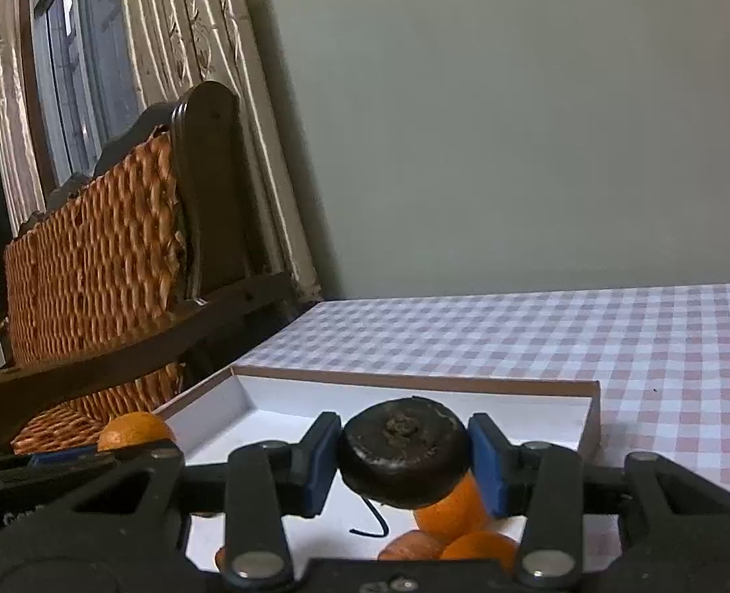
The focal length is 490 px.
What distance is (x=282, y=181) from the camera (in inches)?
29.98

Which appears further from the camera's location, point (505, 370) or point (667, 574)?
point (505, 370)

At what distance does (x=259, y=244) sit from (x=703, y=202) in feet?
2.113

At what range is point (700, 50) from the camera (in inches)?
15.28

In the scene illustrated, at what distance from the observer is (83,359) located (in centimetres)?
49.7

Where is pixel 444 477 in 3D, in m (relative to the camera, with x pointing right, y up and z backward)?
(0.019, -0.045, -0.117)

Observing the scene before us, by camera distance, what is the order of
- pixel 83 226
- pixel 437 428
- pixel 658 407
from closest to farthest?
pixel 437 428 → pixel 658 407 → pixel 83 226

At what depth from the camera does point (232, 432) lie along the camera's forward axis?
0.414 m

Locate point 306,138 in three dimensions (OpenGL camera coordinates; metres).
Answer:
(-0.096, 0.251, -0.757)

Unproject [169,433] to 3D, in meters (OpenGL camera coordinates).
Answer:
(-0.092, -0.063, -0.212)

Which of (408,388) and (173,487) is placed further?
(408,388)

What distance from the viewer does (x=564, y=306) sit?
1.645ft

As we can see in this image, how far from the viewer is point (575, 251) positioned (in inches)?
22.03

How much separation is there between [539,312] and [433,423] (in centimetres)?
41.4

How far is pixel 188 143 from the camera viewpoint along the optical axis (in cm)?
68.5

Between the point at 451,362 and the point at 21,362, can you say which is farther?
the point at 21,362

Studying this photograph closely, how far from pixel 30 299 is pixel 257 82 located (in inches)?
46.12

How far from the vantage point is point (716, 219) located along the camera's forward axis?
439 millimetres

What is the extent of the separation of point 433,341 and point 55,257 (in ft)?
3.637

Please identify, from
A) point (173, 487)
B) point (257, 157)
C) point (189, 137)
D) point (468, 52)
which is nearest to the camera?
point (173, 487)

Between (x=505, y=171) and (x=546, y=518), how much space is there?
568mm

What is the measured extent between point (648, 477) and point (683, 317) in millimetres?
400

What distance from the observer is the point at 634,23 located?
1.385 ft
